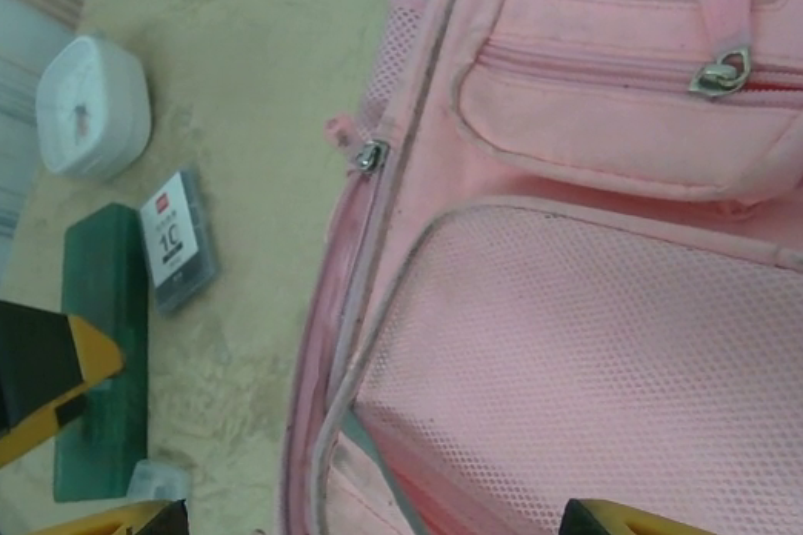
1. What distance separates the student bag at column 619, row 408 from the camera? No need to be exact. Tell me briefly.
That's 16 cm.
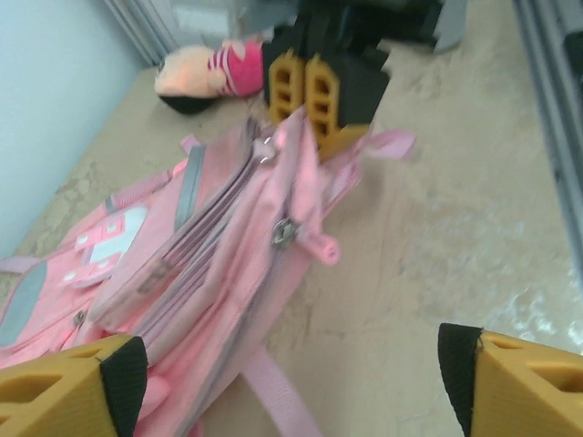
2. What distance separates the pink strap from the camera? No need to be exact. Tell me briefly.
That's 29 cm.
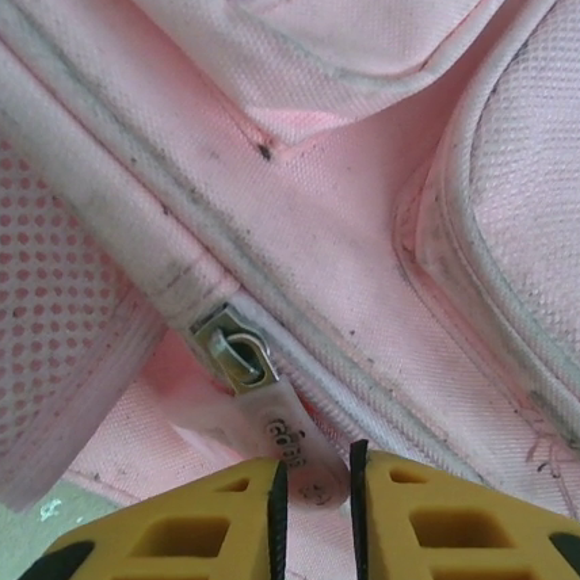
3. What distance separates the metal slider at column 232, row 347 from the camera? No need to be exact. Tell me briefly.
That's 9 cm.
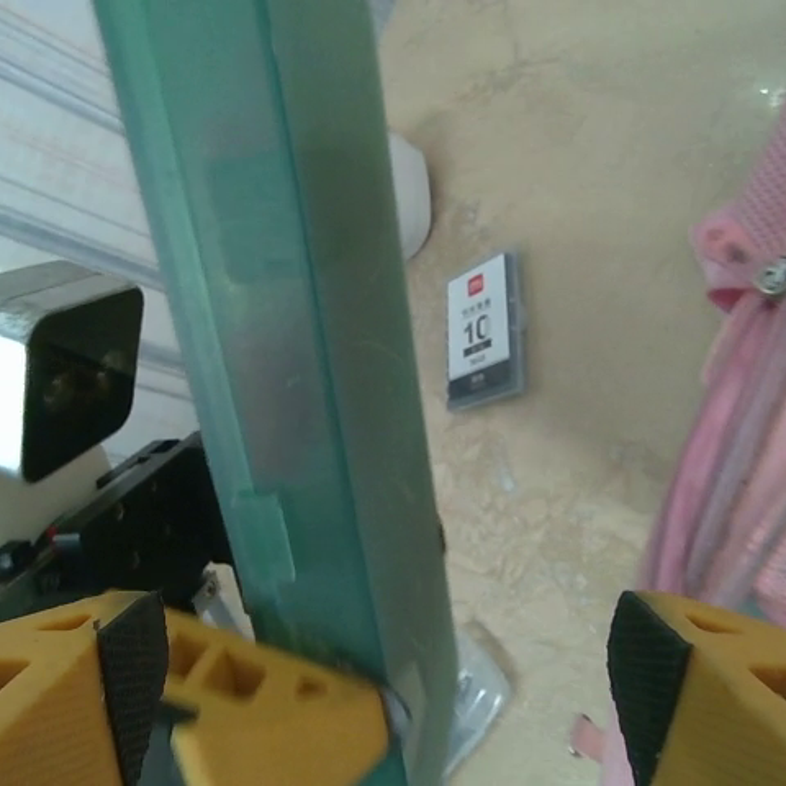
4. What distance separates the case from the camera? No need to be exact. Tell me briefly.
That's 11 cm.
